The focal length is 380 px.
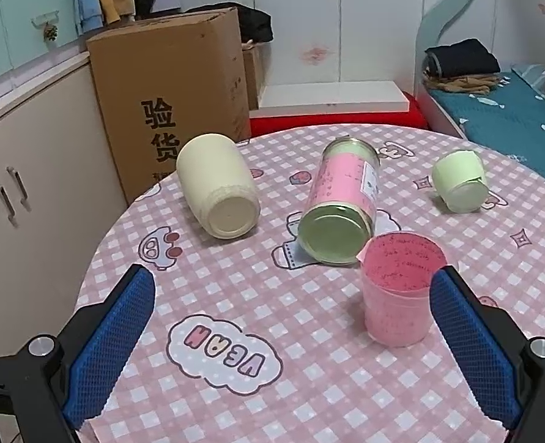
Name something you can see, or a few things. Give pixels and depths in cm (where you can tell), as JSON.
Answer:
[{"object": "pink-labelled jar", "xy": [341, 201], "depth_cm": 31.2}, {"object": "pink cup", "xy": [399, 290]}, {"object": "round pink checked table", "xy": [292, 385], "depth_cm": 25.3}, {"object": "cream cup", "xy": [218, 195], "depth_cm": 34.8}, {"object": "cardboard box", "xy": [176, 96], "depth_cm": 106.5}, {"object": "small green cup", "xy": [460, 180], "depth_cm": 35.0}]

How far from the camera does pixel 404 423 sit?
0.22 m

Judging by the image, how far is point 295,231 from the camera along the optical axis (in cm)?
39.1

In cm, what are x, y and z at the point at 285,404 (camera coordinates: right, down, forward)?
(0.7, 12.9, 24.1)

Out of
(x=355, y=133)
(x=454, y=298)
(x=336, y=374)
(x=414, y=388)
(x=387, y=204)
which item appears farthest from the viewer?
(x=355, y=133)

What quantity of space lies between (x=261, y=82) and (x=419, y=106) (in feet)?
2.47

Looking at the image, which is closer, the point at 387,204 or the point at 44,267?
the point at 387,204

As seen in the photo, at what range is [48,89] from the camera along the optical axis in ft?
2.83

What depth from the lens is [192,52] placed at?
38.23 inches

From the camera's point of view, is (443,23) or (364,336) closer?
(364,336)

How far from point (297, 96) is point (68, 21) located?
3.273 ft

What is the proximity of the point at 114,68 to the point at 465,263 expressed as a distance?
108.5 cm

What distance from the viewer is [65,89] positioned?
0.94 meters

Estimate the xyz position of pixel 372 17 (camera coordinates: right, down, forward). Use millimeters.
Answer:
(452, -917, 1483)

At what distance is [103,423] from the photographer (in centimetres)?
22.8

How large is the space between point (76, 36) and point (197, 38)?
493 mm

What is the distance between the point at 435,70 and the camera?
4.487ft

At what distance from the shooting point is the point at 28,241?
2.682ft
